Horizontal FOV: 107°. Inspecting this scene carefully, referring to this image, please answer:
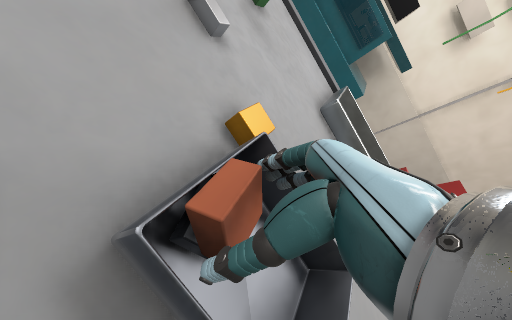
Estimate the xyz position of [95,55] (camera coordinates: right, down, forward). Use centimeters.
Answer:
(-15.7, -10.2, 18.6)

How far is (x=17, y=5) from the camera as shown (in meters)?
0.157

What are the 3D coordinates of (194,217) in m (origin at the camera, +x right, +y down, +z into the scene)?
(-0.040, 0.038, 0.125)

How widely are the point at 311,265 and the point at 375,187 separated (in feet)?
0.893

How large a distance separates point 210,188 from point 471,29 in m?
3.589

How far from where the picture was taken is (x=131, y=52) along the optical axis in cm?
21.4

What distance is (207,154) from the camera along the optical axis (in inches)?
9.40

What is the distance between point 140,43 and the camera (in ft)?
0.743

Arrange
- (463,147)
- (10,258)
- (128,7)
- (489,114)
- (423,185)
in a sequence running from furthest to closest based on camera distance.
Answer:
1. (463,147)
2. (489,114)
3. (128,7)
4. (10,258)
5. (423,185)

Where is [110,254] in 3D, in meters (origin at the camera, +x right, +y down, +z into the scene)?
(-0.110, 0.072, 0.144)

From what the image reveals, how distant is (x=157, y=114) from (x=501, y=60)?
156.80 inches

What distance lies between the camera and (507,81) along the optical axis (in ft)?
7.792

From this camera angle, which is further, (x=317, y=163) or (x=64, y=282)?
(x=64, y=282)

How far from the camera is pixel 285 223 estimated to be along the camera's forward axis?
0.080 m

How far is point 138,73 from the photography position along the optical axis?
211 millimetres

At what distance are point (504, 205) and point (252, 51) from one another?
456 mm

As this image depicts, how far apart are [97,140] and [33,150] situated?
0.122 ft

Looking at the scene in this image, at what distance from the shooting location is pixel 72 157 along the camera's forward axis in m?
0.148

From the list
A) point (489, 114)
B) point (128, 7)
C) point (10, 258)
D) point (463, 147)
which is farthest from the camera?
point (463, 147)

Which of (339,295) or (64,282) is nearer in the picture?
(64,282)

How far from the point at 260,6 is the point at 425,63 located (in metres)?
3.337

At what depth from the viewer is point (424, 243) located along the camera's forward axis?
4.4 cm
